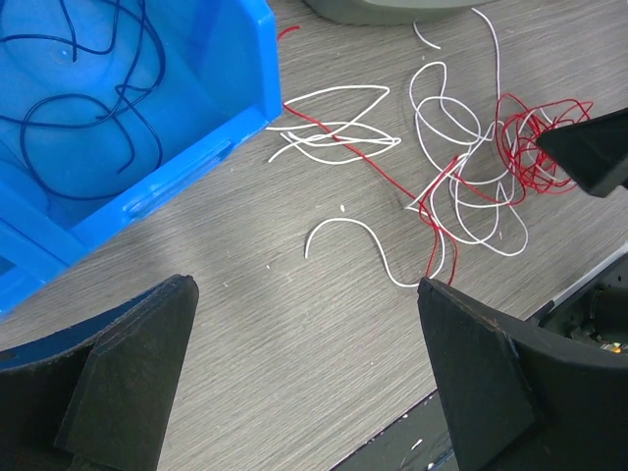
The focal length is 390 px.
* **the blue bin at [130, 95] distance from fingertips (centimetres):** 19.9
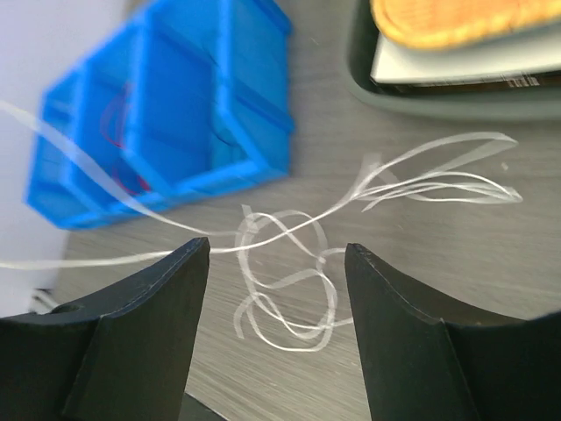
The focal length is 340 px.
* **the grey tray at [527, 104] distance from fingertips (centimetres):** 18.1
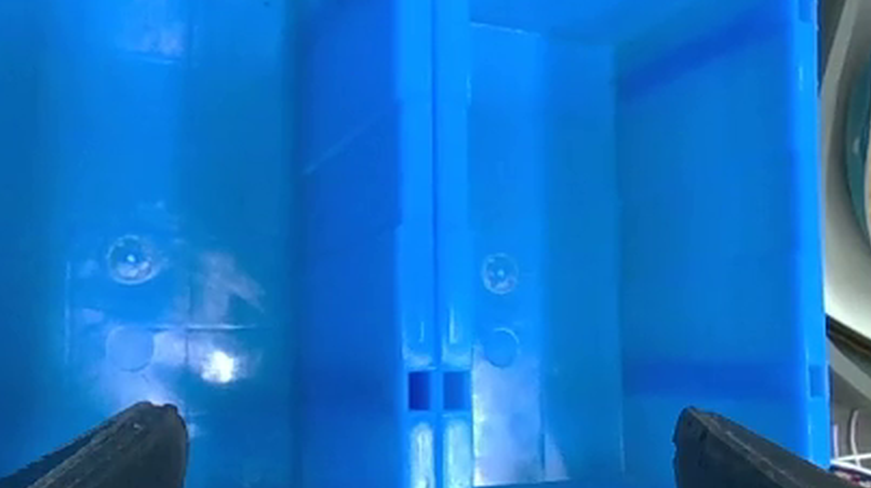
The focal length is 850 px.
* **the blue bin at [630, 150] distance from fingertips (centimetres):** 26.5
